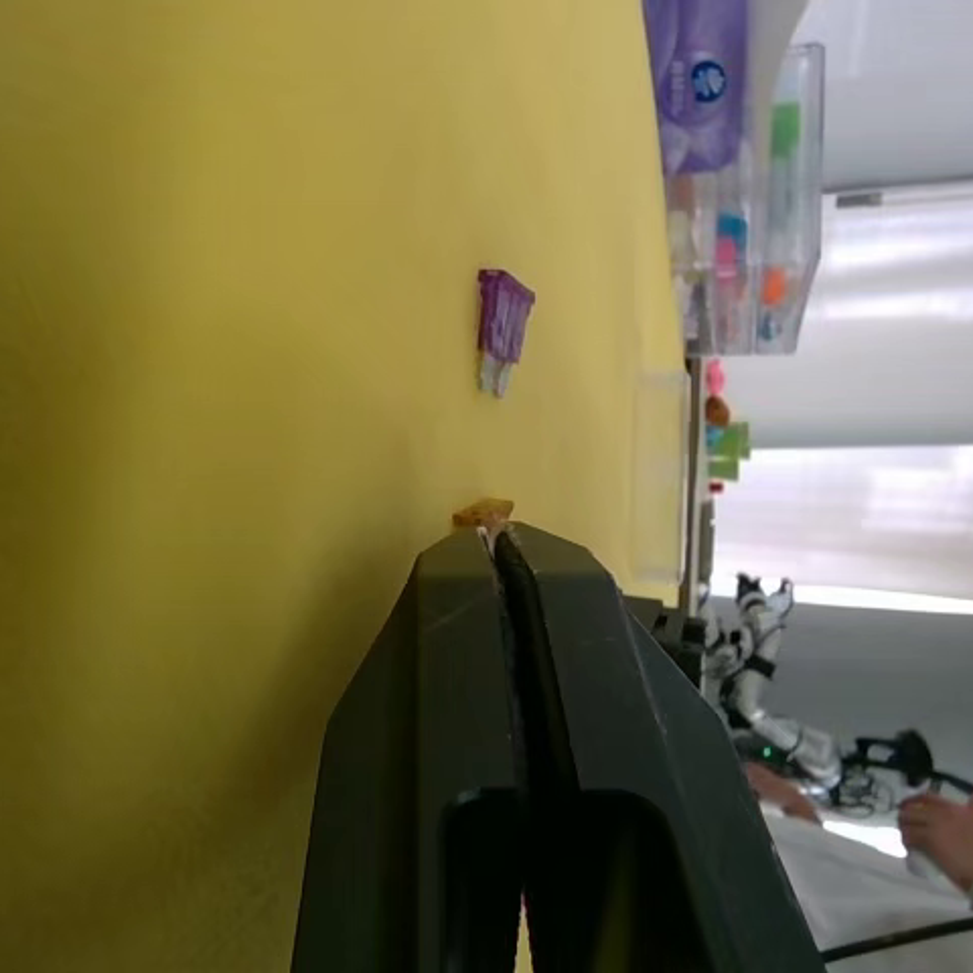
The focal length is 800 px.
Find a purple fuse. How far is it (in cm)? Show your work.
Position in the image: (501, 325)
Opposite edges: (503, 394), (507, 272)
Apparent size = √((507 - 503)² + (394 - 272)²) = 122 px
Actual size ≈ 2.2 cm
Depth = focal length · actual size / apparent size = 800 · 2.2 / 122 = 14.4 cm
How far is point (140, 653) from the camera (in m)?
0.065
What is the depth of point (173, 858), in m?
0.068
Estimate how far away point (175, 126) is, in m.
0.068
